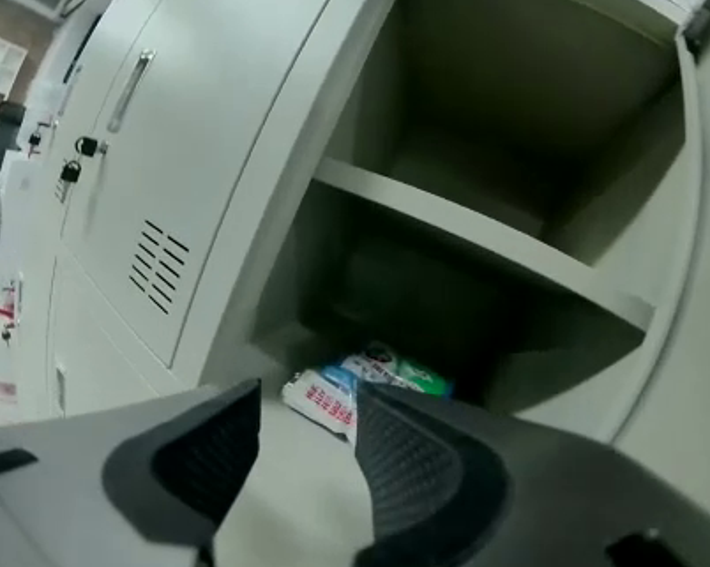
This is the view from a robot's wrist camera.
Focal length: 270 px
Distance of the pack at pixel (324, 398) from the lens? Use metres.

approximately 0.218m

If I'm looking through this camera, how far away is pixel (362, 446)? Use metres.

approximately 0.104m

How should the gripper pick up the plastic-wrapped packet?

Pinch it gently across its sides.

What's the distance from my viewpoint to pixel (281, 145)? Use metres.

approximately 0.151m

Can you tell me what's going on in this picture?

A gripper with dark textured fingers is facing an open, pale metal locker that holds a plastic-wrapped packet.

Depth estimate for pixel (299, 387), please. Use metres.

approximately 0.217m

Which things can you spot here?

I can see pale metal lockers, black padlocks, a shelf, a plastic-wrapped packet and two gripper fingers.

